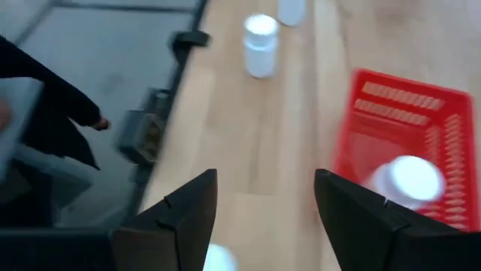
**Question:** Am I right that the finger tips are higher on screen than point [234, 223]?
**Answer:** yes

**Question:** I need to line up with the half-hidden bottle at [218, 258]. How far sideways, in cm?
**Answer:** left: 3.2cm

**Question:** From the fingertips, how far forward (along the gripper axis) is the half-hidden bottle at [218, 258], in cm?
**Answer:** about 7.7cm

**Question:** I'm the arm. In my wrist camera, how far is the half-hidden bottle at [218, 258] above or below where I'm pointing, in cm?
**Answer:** down: 13.1cm

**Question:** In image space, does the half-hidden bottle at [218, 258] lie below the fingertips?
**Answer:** yes

